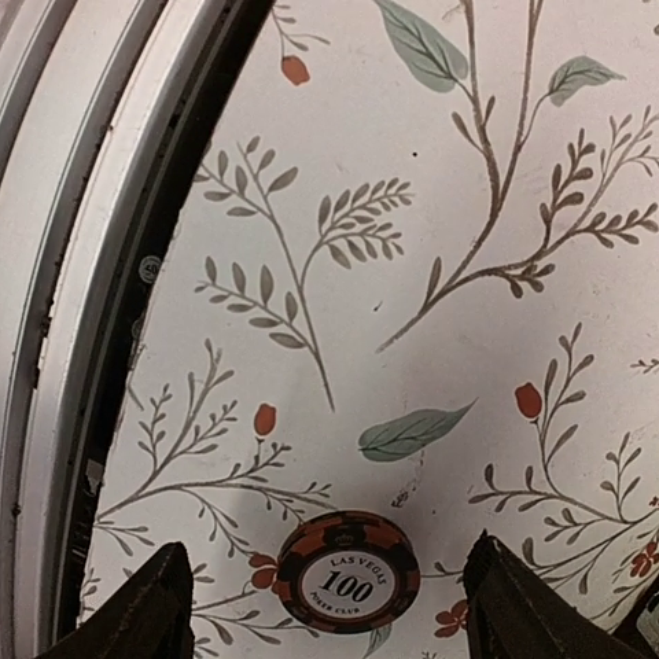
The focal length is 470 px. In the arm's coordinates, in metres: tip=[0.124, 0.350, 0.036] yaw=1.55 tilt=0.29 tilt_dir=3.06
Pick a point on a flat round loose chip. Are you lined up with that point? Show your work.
Flat round loose chip: at (349, 570)
Spot straight below the gripper: (327, 514)
Error right in the picture ~ 0.005 m
Error up in the picture ~ -0.016 m
Picture right, in the arm's axes = (cos(yaw), sin(yaw)) = (cos(1.55), sin(1.55)) = (0.021, 1.000)
Picture up, in the arm's axes = (-sin(yaw), cos(yaw)) = (-1.000, 0.021)
Move = error right * picture right + error up * picture up = 0.005 * (0.021, 1.000) + (-0.016) * (-1.000, 0.021) = (0.016, 0.005) m
New position = tip + move = (0.124, 0.350) + (0.016, 0.005) = (0.140, 0.355) m
Length of the move = sqrt(0.016**2 + 0.005**2) = 0.017 m
Lined up (within 0.02 m)? 0.017 < 0.02, so yes
